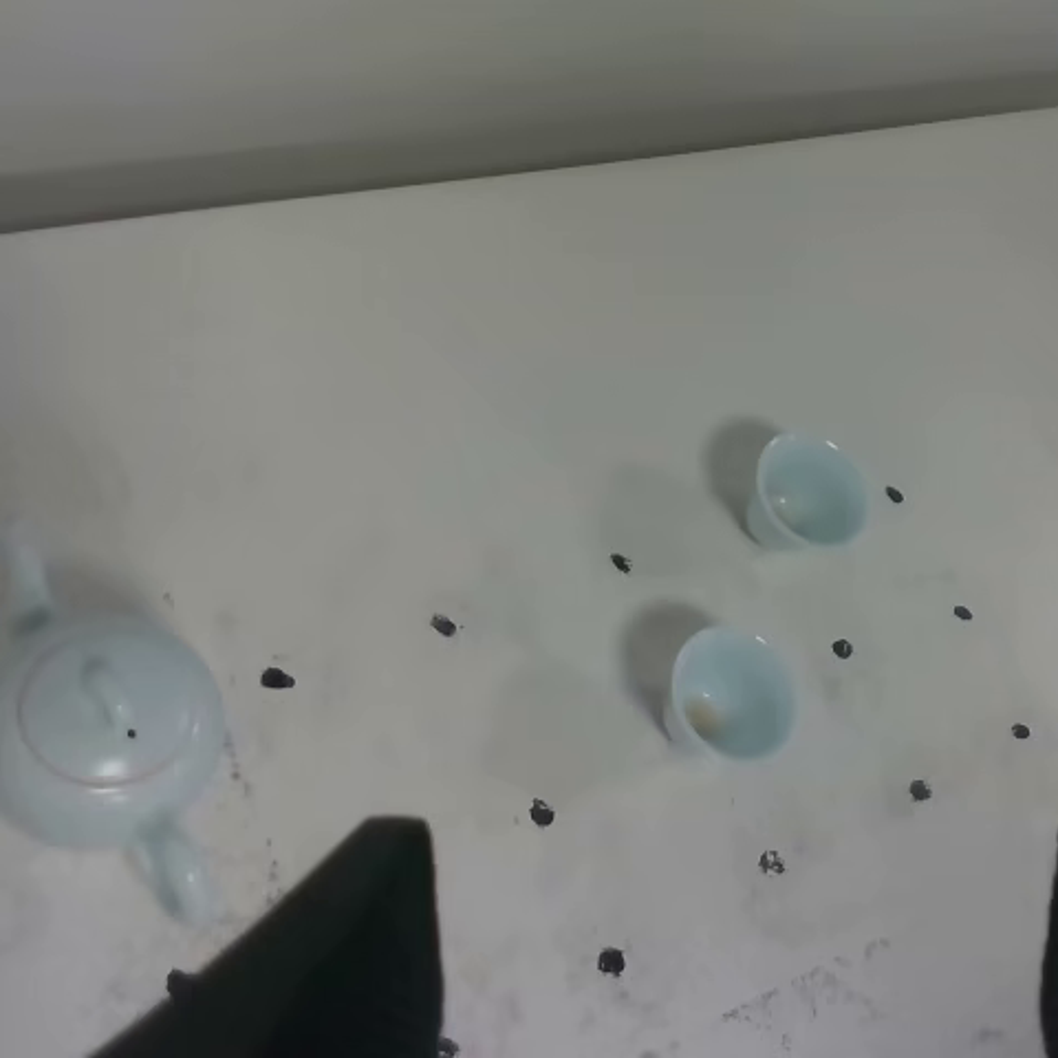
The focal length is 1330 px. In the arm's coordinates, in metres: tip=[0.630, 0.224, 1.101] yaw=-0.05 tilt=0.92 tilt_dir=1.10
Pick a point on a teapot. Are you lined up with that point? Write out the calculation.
Teapot: pixel (109, 706)
Where the gripper would land, going straight down: (168, 1056)
Error right in the image ~ -0.038 m
Error up in the image ~ 0.095 m
Image right, in the arm's axes = (cos(yaw), sin(yaw)) = (cos(-0.05), sin(-0.05)) = (0.999, -0.050)
Image up, in the arm's axes = (-sin(yaw), cos(yaw)) = (0.050, 0.999)
Move = error right * image right + error up * image up = -0.038 * (0.999, -0.050) + 0.095 * (0.050, 0.999) = (-0.033, 0.097) m
Target = tip + move = (0.630, 0.224) + (-0.033, 0.097) = (0.597, 0.321) m
Length of the move = sqrt((-0.033)**2 + 0.097**2) = 0.102 m
Lined up (within 0.02 m)? 0.102 >= 0.02, so no
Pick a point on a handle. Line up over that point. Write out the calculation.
Handle: pixel (170, 860)
Where the gripper would land, going straight down: (168, 1056)
Error right in the image ~ -0.007 m
Error up in the image ~ 0.062 m
Image right, in the arm's axes = (cos(yaw), sin(yaw)) = (cos(-0.05), sin(-0.05)) = (0.999, -0.050)
Image up, in the arm's axes = (-sin(yaw), cos(yaw)) = (0.050, 0.999)
Move = error right * image right + error up * image up = -0.007 * (0.999, -0.050) + 0.062 * (0.050, 0.999) = (-0.004, 0.062) m
Target = tip + move = (0.630, 0.224) + (-0.004, 0.062) = (0.626, 0.286) m
Length of the move = sqrt((-0.004)**2 + 0.062**2) = 0.062 m
Already lined up (within 0.02 m)? 0.062 >= 0.02, so no
